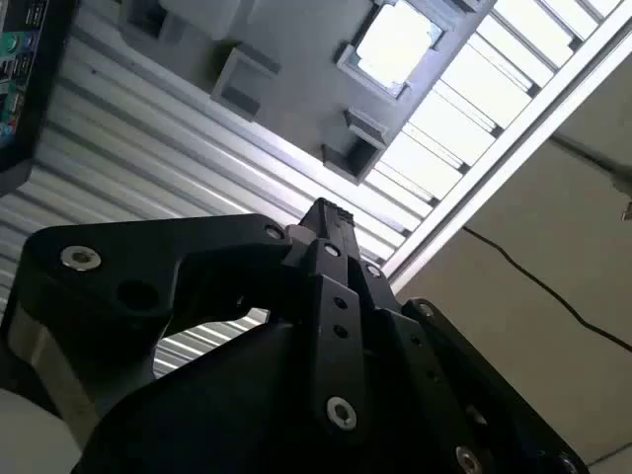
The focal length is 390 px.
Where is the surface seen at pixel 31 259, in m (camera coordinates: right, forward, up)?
(-0.049, 0.066, -0.004)

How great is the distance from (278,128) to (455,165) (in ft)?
0.521

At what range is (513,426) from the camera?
0.275 feet

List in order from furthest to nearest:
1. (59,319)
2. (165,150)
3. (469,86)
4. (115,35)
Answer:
(165,150)
(469,86)
(115,35)
(59,319)

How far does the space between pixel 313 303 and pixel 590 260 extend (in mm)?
758

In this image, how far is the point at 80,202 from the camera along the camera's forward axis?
356 millimetres

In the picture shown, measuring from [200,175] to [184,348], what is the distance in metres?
0.220

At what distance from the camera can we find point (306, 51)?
28.8cm

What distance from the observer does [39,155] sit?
331 mm

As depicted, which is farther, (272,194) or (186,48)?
(272,194)

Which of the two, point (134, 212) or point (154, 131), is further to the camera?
point (134, 212)

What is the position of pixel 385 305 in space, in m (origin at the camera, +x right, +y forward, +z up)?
(0.020, 0.109, -0.019)

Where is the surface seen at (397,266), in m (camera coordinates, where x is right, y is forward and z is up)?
(0.084, 0.402, -0.031)

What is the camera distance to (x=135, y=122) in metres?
0.320

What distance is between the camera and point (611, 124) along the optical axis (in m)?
0.530

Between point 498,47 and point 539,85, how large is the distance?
49 mm

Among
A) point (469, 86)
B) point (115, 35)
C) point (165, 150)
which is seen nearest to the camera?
point (115, 35)

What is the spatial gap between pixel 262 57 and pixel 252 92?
31mm

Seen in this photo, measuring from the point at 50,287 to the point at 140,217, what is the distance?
326 mm

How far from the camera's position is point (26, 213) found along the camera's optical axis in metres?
0.360

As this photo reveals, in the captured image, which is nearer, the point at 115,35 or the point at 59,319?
the point at 59,319

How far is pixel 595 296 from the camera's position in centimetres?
74.3

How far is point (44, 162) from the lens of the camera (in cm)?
33.5
